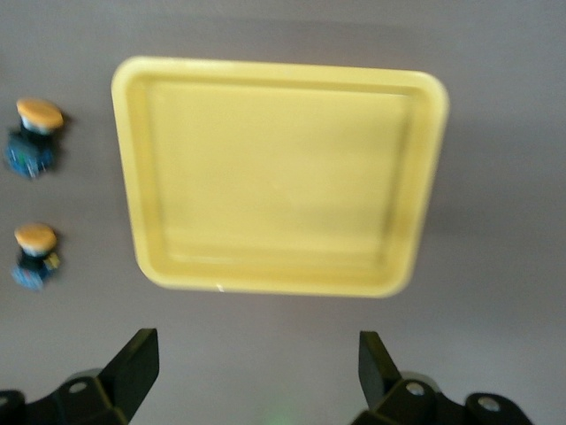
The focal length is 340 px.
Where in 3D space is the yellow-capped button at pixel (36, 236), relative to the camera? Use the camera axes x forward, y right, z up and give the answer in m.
(0.414, -0.304, -0.028)
